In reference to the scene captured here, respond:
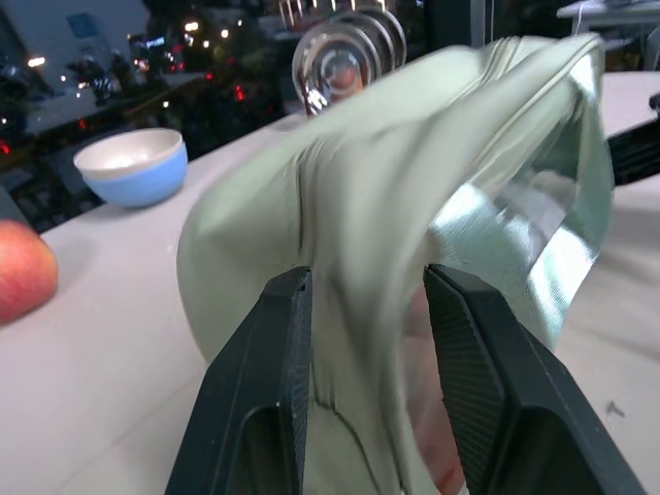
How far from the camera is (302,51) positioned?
610mm

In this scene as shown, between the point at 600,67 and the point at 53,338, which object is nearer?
the point at 600,67

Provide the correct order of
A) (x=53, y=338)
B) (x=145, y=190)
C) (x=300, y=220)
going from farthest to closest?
(x=145, y=190) → (x=53, y=338) → (x=300, y=220)

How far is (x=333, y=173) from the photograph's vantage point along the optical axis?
5.00 inches

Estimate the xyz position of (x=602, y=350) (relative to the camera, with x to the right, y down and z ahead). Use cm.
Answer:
(15.4, 5.7, 22.6)

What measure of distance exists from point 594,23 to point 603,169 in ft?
3.411

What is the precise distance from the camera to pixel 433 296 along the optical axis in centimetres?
9.2

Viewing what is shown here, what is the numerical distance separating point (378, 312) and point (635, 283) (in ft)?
0.815

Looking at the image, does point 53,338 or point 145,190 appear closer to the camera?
point 53,338

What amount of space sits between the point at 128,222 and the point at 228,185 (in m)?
0.419

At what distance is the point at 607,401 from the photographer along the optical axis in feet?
0.661

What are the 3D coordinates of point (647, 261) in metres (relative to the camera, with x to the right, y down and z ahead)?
(0.216, 0.008, 0.273)

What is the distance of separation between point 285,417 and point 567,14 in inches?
50.35

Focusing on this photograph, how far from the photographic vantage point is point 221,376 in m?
0.065

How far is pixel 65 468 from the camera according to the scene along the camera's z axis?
0.761 feet

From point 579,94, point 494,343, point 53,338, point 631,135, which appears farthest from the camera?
point 53,338

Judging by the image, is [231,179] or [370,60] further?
[370,60]

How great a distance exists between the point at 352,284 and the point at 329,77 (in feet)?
1.934

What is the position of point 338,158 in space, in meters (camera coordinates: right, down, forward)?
(0.003, -0.030, 0.132)

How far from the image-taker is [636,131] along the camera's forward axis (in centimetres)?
25.1

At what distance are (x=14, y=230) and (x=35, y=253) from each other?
0.088 feet

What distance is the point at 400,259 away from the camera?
0.099 m

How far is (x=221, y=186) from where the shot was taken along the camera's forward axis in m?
0.141
